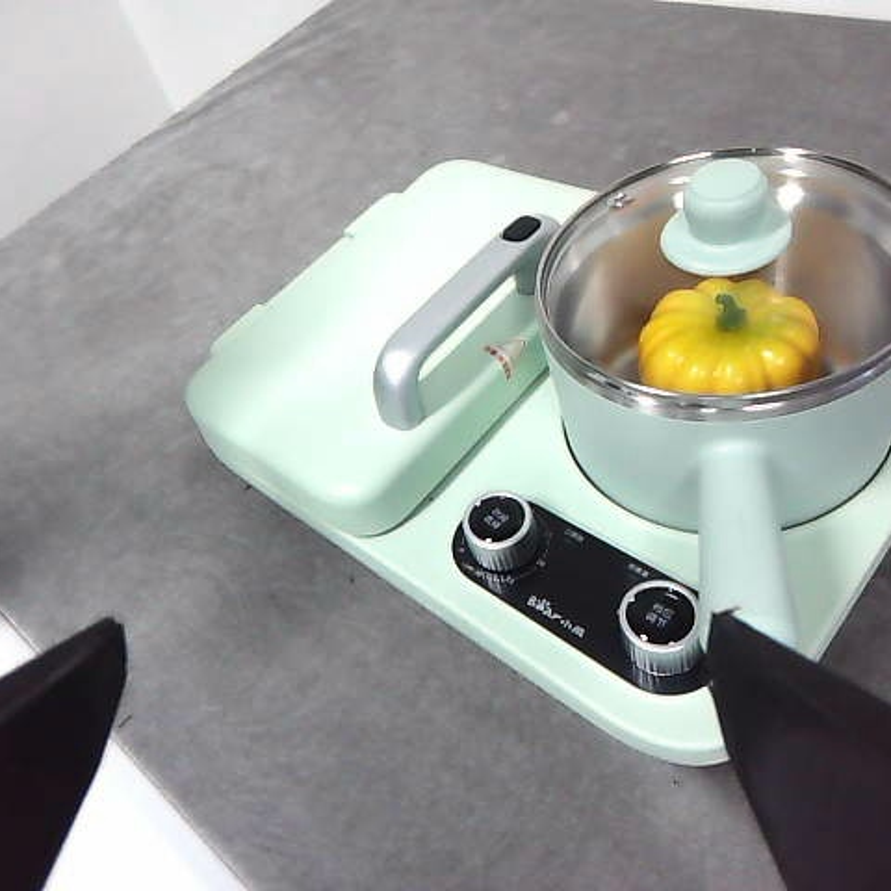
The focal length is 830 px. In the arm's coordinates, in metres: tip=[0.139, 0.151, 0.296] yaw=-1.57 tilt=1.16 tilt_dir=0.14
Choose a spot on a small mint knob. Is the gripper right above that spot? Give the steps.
Small mint knob: at (730, 212)
Where the gripper would land: below the picture
Gap right in the picture ≈ 0.095 m
Gap up in the picture ≈ 0.219 m
Picture right, in the arm's axes = (cos(yaw), sin(yaw)) = (cos(-1.57), sin(-1.57)) = (0.001, -1.000)
Picture up, in the arm's axes = (-sin(yaw), cos(yaw)) = (1.000, 0.001)
Move = gap right × picture right + gap up × picture up = 0.095 × (0.001, -1.000) + 0.219 × (1.000, 0.001) = (0.219, -0.095) m
Target = tip + move = (0.139, 0.151) + (0.219, -0.095) = (0.358, 0.056) m
Length of the move = √(0.219² + (-0.095)²) = 0.239 m
Lined up (within 0.02 m)? 0.239 ≥ 0.02, so no
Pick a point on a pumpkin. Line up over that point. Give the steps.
Pumpkin: at (730, 336)
Where the gripper would land: below the picture
Gap right in the picture ≈ 0.095 m
Gap up in the picture ≈ 0.232 m
Picture right, in the arm's axes = (cos(yaw), sin(yaw)) = (cos(-1.57), sin(-1.57)) = (0.001, -1.000)
Picture up, in the arm's axes = (-sin(yaw), cos(yaw)) = (1.000, 0.001)
Move = gap right × picture right + gap up × picture up = 0.095 × (0.001, -1.000) + 0.232 × (1.000, 0.001) = (0.232, -0.095) m
Target = tip + move = (0.139, 0.151) + (0.232, -0.095) = (0.371, 0.056) m
Length of the move = √(0.232² + (-0.095)²) = 0.251 m
Lined up to begin with (within 0.02 m)? 0.251 ≥ 0.02, so no
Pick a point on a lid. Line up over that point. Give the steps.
Lid: at (737, 260)
Where the gripper would land: below the picture
Gap right in the picture ≈ 0.095 m
Gap up in the picture ≈ 0.213 m
Picture right, in the arm's axes = (cos(yaw), sin(yaw)) = (cos(-1.57), sin(-1.57)) = (0.001, -1.000)
Picture up, in the arm's axes = (-sin(yaw), cos(yaw)) = (1.000, 0.001)
Move = gap right × picture right + gap up × picture up = 0.095 × (0.001, -1.000) + 0.213 × (1.000, 0.001) = (0.213, -0.095) m
Target = tip + move = (0.139, 0.151) + (0.213, -0.095) = (0.352, 0.056) m
Length of the move = √(0.213² + (-0.095)²) = 0.233 m
Lined up to begin with (within 0.02 m)? 0.233 ≥ 0.02, so no
